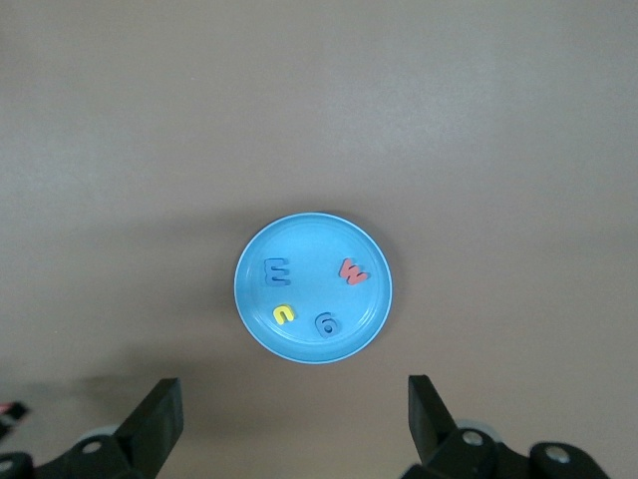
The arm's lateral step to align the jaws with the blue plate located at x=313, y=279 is 0.4 centimetres right.
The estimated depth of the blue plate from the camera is 49.9 centimetres.
